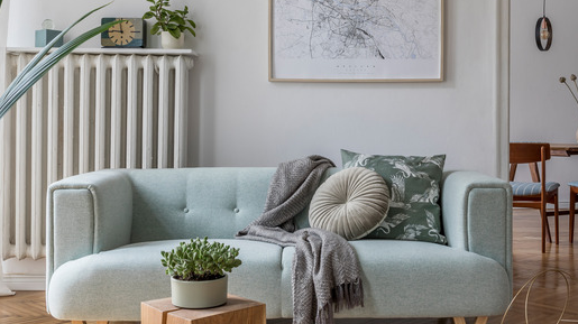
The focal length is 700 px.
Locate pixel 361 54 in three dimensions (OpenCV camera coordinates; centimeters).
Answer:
(40, -59, 386)

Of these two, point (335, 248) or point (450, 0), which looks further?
point (450, 0)

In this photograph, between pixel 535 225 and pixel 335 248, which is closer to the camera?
pixel 335 248

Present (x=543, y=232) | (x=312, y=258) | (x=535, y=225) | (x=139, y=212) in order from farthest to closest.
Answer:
(x=535, y=225)
(x=543, y=232)
(x=139, y=212)
(x=312, y=258)

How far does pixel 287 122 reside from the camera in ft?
12.9

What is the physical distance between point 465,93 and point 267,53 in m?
1.12

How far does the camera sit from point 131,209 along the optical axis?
11.0 ft

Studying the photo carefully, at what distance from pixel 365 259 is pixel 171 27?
182cm

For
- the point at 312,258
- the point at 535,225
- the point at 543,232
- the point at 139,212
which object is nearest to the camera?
the point at 312,258

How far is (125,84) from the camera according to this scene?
3995 millimetres

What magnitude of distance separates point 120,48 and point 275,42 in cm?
84

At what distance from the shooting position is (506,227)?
2803mm

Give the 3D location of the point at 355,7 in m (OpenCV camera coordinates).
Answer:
(0.36, -0.85, 3.84)

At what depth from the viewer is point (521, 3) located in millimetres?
7650

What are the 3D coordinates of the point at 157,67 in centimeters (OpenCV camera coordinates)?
(-71, -51, 388)

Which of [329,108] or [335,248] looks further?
[329,108]

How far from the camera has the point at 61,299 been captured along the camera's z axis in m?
2.78

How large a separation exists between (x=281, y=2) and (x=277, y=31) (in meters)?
0.16

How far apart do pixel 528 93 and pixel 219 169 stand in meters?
5.14

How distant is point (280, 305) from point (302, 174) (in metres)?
0.76

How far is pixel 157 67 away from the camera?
3.88 m

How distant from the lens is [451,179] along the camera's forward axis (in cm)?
314

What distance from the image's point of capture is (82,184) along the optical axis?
9.50 ft
